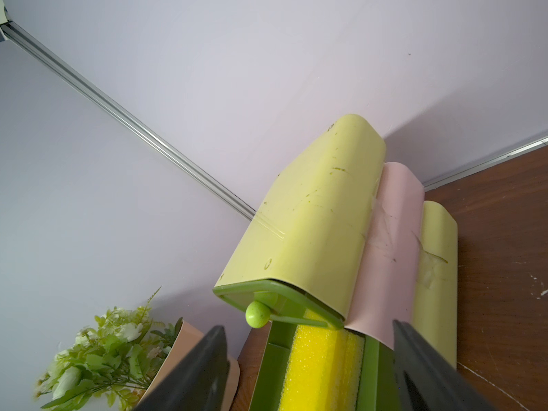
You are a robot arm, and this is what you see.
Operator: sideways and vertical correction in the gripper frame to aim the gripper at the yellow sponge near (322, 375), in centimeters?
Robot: Move the gripper 1.8 cm right and 14.1 cm down.
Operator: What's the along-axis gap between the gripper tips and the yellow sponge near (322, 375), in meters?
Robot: 0.064 m in the pointing direction.
